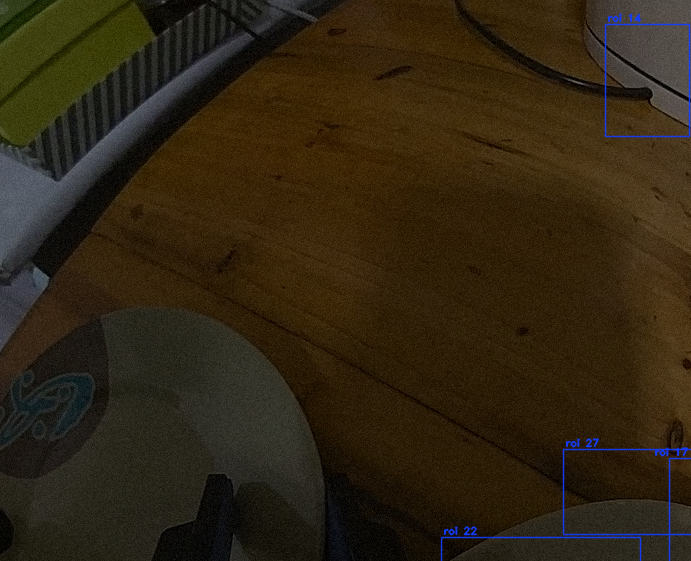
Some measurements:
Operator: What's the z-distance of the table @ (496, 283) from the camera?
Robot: 15.1 centimetres
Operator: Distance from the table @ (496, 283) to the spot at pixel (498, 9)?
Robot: 24.2 centimetres
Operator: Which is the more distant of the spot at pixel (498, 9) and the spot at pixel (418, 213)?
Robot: the spot at pixel (498, 9)
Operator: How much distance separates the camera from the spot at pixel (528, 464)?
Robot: 11.6 centimetres
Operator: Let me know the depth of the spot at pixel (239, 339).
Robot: 13.1 centimetres
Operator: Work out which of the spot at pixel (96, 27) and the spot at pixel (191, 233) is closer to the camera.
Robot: the spot at pixel (191, 233)
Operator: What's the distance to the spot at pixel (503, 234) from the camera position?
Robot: 16.1 centimetres
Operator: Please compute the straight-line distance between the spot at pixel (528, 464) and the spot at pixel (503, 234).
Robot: 8.2 centimetres
